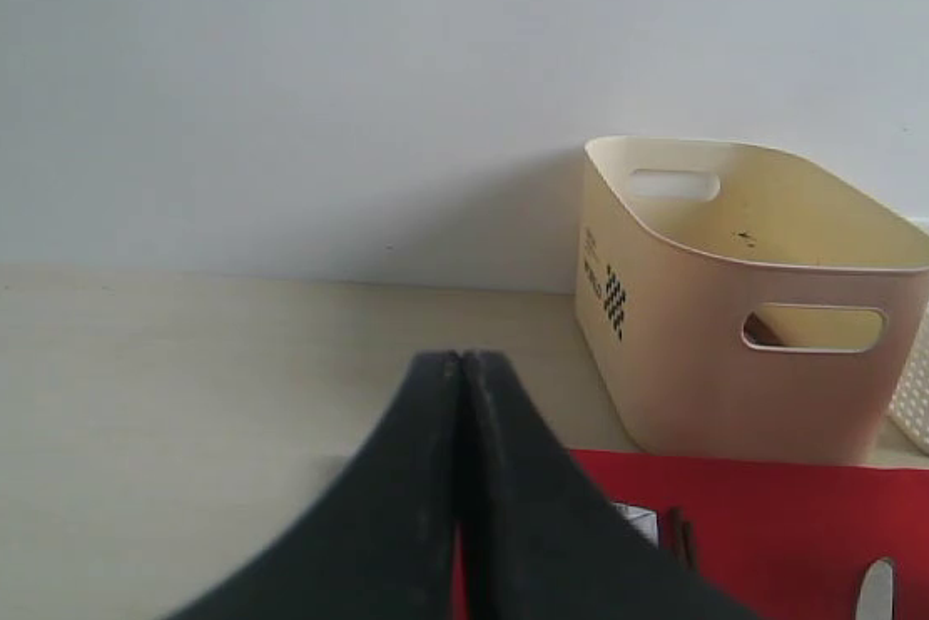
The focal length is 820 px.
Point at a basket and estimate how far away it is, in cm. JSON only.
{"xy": [751, 296], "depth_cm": 43.2}
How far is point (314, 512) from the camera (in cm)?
7.6
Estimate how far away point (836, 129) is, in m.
0.639
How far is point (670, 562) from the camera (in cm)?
6.9
